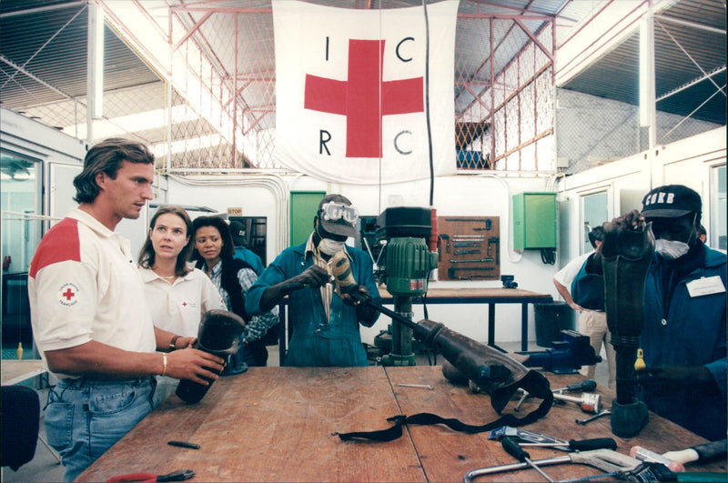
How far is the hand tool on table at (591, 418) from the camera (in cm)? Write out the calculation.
Edges: (576, 423), (610, 411)
True size across the line of sight ≈ 10.4 cm
Apparent size = √((610 − 576)² + (423 − 411)²) = 36 px
Focal length ≈ 400 px
Distance from the camera = focal length × true size / apparent size = 400 × 10.4 / 36 = 115.6 cm
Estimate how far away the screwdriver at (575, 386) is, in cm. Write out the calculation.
Edges: (552, 390), (596, 388)
True size across the line of sight ≈ 14.6 cm
Apparent size = √((596 − 552)² + (390 − 388)²) = 44 px
Distance from the camera = focal length × true size / apparent size = 400 × 14.6 / 44 = 132.7 cm
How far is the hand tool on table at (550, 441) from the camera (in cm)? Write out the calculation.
Edges: (489, 433), (616, 447)
True size across the line of sight ≈ 31.7 cm
Apparent size = √((616 − 489)² + (447 − 433)²) = 128 px
Distance from the camera = focal length × true size / apparent size = 400 × 31.7 / 128 = 99.1 cm
